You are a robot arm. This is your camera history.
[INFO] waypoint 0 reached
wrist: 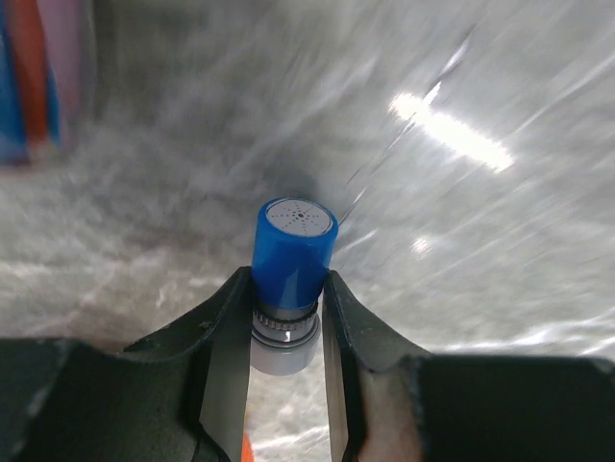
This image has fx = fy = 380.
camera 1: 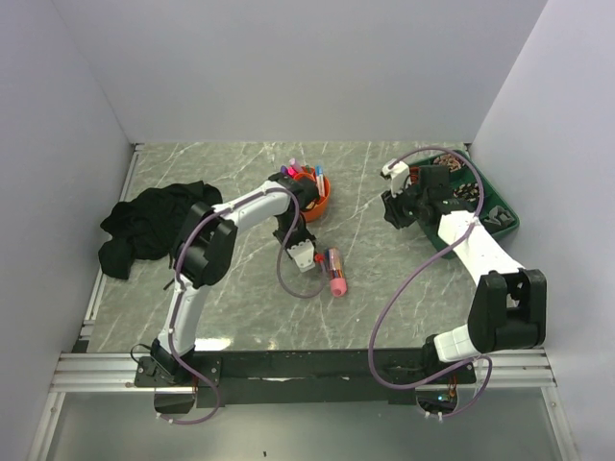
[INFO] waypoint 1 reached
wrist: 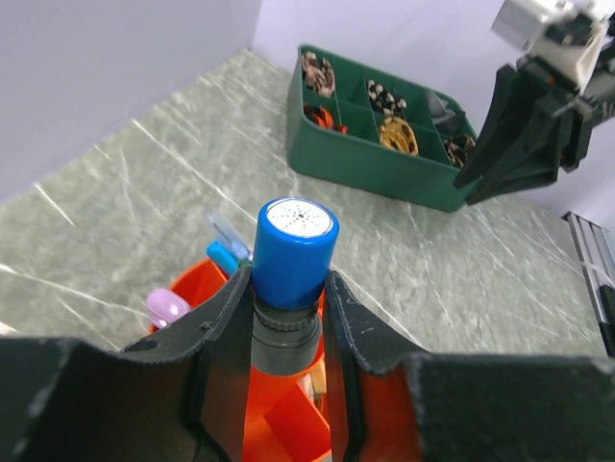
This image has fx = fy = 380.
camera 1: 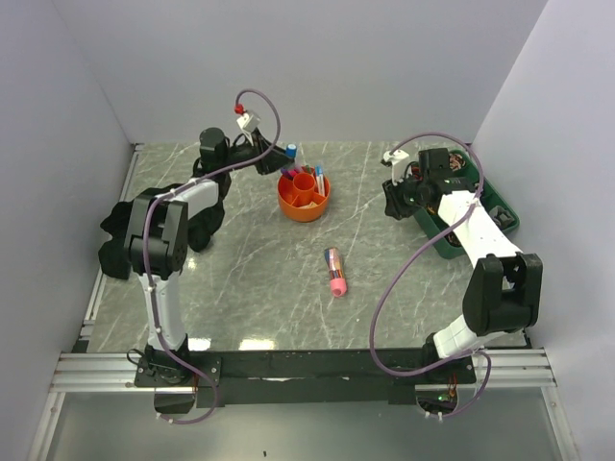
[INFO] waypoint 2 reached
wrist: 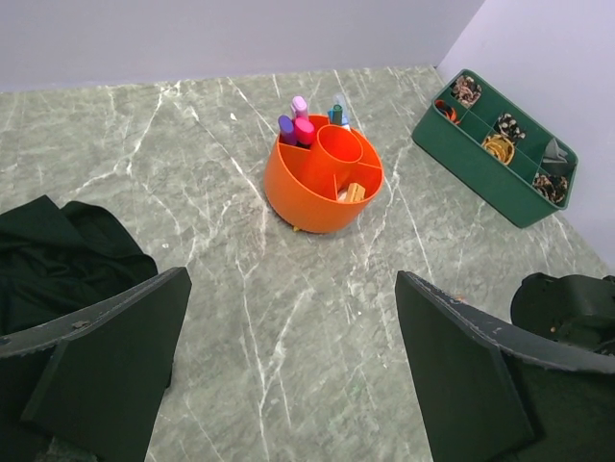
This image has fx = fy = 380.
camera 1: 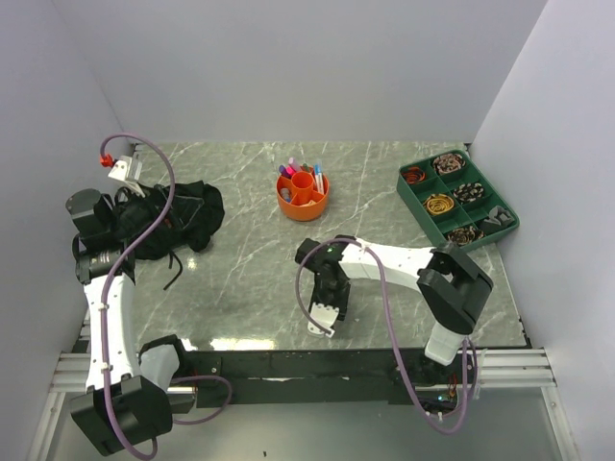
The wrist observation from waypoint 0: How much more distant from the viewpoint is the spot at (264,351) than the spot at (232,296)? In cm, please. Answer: Just about 3.3 cm.
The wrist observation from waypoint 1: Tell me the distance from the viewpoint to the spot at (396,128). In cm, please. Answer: I'd say 56.2 cm.
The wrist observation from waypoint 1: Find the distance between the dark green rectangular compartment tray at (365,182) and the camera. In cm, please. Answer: The depth is 53.2 cm.
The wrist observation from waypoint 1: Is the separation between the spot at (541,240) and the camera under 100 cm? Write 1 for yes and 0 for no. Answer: 1
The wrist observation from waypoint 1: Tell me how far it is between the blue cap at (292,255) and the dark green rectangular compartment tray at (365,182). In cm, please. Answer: Around 42.9 cm.
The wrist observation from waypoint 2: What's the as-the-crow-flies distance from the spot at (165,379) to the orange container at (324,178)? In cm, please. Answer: About 37.5 cm, straight-line.
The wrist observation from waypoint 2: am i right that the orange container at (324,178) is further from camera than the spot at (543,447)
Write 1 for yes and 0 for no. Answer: 1
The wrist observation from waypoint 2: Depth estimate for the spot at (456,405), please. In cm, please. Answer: The spot at (456,405) sits about 9.0 cm away.
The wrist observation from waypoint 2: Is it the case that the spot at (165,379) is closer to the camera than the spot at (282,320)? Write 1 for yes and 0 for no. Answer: 1
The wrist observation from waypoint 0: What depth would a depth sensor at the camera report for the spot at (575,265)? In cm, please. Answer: Depth: 15.5 cm.
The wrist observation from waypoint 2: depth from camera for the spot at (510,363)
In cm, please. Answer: That's 6.7 cm.
